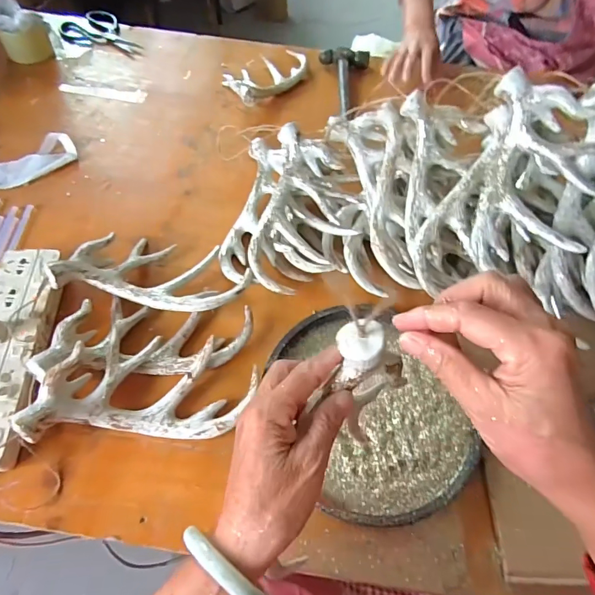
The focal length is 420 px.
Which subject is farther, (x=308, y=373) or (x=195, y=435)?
(x=195, y=435)

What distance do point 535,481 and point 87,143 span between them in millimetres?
763

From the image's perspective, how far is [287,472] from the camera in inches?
9.85

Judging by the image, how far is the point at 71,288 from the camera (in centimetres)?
53.5

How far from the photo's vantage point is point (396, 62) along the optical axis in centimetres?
79.7

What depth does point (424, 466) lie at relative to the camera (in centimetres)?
43.5

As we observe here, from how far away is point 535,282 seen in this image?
46.1 centimetres

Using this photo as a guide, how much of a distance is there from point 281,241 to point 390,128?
0.199 meters

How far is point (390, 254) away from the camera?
517 millimetres

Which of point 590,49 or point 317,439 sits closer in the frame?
point 317,439

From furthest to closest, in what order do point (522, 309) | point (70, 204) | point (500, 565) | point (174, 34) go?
point (174, 34)
point (70, 204)
point (500, 565)
point (522, 309)

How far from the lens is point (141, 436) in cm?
44.5

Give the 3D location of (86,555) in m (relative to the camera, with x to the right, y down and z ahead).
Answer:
(-0.461, 0.563, 0.926)

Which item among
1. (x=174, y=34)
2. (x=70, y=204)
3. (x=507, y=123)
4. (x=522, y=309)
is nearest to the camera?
(x=522, y=309)

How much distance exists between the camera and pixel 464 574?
391 millimetres

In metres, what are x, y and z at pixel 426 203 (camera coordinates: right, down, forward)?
(0.155, -0.113, 0.509)

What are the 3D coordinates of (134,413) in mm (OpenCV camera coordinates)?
(-170, 121, 441)

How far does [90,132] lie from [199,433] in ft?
1.862

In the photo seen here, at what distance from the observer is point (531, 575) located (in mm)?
376

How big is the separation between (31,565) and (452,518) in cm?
92.0

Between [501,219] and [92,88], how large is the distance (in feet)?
2.453

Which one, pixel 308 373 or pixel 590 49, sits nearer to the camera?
pixel 308 373

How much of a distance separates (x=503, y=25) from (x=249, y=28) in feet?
5.954
